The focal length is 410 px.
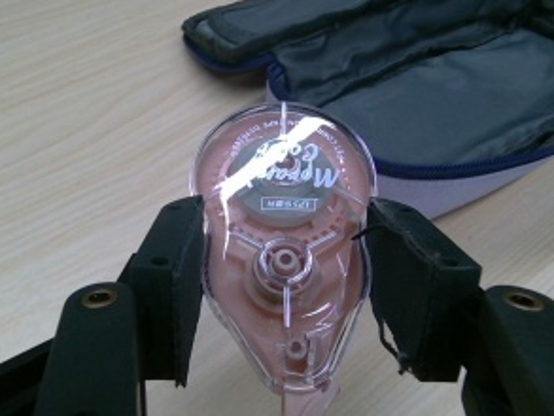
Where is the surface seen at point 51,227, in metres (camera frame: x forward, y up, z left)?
(0.199, -0.010, 0.113)

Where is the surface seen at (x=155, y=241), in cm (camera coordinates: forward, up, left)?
(7.8, -0.6, 2.3)

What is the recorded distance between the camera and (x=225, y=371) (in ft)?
0.530

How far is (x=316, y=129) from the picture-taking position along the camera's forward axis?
0.107 m

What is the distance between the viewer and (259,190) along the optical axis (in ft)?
0.316

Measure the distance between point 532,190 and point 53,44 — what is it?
326mm

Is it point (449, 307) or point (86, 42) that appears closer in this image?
point (449, 307)

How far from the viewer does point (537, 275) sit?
0.623ft

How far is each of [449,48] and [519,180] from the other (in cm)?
10.8

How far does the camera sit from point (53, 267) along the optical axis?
186mm

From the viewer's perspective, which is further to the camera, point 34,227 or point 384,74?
point 384,74

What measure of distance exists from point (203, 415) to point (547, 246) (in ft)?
0.563

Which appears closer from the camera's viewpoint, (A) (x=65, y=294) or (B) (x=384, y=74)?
(A) (x=65, y=294)

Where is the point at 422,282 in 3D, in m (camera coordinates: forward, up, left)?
(0.075, -0.013, -0.026)

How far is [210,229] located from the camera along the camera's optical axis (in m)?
0.097

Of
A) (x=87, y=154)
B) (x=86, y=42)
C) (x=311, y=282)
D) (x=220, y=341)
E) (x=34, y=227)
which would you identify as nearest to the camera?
(x=311, y=282)

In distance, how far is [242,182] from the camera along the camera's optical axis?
0.324 ft

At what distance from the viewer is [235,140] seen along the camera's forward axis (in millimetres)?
108

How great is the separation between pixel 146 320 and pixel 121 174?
16.5 centimetres

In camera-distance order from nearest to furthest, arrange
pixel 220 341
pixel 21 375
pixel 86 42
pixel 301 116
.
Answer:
pixel 21 375 → pixel 301 116 → pixel 220 341 → pixel 86 42

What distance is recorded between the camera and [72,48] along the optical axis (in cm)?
29.1

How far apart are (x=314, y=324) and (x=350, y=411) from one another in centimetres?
9.0
